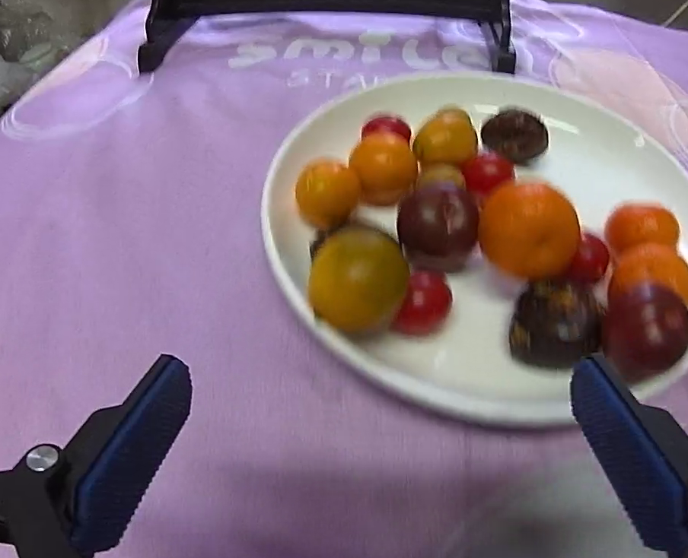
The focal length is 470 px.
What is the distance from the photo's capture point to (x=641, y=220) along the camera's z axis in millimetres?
200

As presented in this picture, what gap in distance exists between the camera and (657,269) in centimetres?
17.3

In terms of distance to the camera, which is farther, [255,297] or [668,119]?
[668,119]

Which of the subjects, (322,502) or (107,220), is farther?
(107,220)

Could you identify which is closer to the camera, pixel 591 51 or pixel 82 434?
pixel 82 434

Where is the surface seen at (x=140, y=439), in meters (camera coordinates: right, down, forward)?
(-0.043, 0.034, 0.088)

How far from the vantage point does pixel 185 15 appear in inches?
16.46

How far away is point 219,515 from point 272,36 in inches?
16.39

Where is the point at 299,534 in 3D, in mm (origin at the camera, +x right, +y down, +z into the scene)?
(-19, 99, 162)

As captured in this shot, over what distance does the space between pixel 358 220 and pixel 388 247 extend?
0.082 meters

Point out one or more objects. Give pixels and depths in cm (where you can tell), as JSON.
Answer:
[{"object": "white plate", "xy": [555, 400]}, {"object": "yellow-green fruit", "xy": [358, 278], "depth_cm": 16.9}]

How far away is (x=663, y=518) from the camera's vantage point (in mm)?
61

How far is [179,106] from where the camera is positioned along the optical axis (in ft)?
1.093

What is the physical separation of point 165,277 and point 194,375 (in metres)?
0.061

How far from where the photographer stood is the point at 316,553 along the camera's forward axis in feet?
0.516

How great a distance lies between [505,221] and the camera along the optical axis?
182mm

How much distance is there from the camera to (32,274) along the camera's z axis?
236 mm

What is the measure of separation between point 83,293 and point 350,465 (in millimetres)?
166
